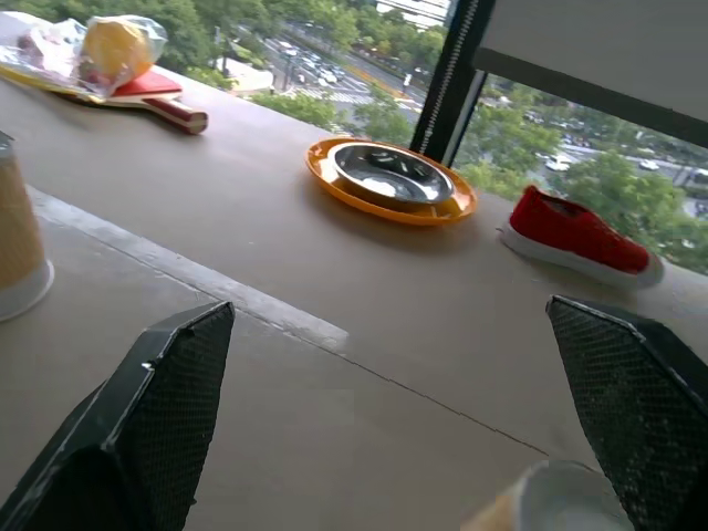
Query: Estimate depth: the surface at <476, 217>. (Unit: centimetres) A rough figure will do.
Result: 46cm
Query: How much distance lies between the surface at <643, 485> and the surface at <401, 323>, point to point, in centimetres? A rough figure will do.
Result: 22cm
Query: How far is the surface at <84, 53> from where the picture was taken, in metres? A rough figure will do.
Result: 0.49m
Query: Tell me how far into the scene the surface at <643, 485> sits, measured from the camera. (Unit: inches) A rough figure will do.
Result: 3in
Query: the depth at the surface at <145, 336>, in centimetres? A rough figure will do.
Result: 7cm
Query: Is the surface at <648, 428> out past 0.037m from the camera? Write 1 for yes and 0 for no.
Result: 1
